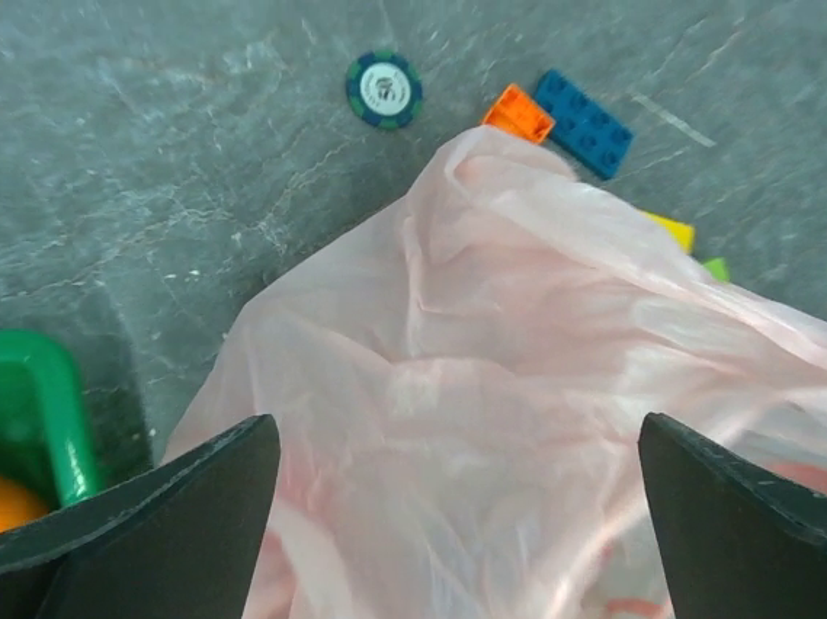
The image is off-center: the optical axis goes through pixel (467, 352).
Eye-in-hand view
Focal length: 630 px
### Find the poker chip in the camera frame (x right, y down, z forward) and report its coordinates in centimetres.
(-4.4, -14.1, 32.4)

